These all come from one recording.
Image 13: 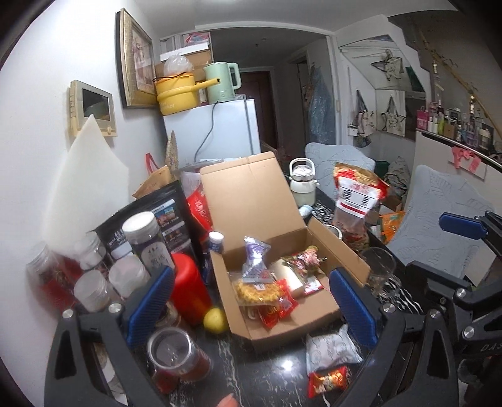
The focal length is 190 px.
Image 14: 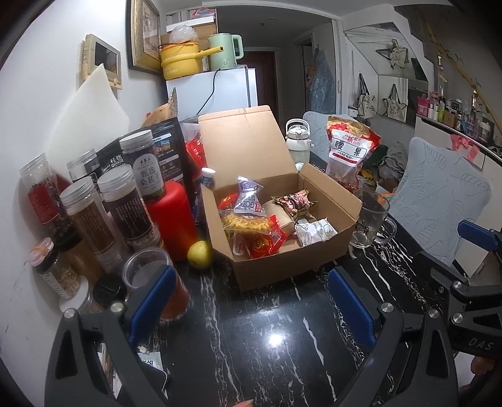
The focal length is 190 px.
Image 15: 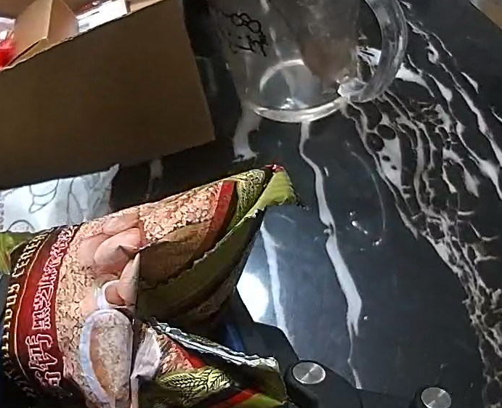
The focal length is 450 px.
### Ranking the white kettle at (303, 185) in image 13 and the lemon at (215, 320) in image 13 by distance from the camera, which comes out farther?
The white kettle is the more distant one.

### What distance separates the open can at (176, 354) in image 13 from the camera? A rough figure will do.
It's about 239 millimeters away.

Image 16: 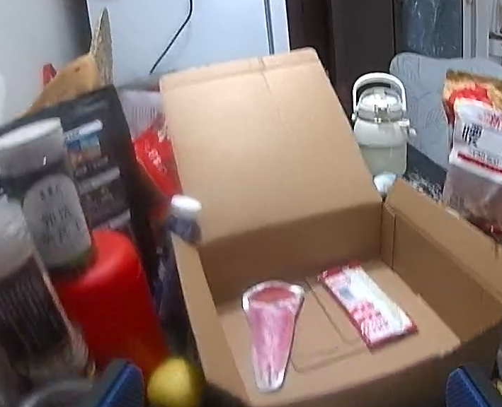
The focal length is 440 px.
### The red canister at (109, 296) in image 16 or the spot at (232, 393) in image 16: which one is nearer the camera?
Looks like the spot at (232, 393) in image 16.

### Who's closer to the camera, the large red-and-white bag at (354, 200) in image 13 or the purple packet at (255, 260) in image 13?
That's the purple packet.

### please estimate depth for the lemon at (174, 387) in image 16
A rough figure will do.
Approximately 349 millimeters.

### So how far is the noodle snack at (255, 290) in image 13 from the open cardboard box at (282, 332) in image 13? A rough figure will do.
My estimate is 111 millimeters.

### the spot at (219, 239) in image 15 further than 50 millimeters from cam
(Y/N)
Y.

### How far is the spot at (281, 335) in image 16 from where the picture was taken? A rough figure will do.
Its depth is about 441 millimeters.

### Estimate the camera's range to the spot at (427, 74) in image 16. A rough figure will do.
The spot at (427, 74) in image 16 sits about 948 millimeters away.

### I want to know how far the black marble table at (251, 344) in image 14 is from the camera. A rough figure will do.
Looks like 243 millimeters.

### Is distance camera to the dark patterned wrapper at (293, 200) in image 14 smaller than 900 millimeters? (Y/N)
Y.

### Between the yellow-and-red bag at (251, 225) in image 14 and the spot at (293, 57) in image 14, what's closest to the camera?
I'd say the yellow-and-red bag at (251, 225) in image 14.

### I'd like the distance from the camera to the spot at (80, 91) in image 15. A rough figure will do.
191 millimeters, roughly.

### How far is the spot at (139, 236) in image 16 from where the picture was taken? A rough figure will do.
485 millimeters or so.

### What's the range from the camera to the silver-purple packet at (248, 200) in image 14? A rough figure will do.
It's 398 millimeters away.

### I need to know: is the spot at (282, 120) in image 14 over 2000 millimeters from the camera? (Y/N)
Y.

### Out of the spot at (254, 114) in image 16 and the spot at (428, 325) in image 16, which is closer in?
Pretty sure it's the spot at (428, 325) in image 16.

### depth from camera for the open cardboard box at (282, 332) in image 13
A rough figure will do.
Around 266 millimeters.

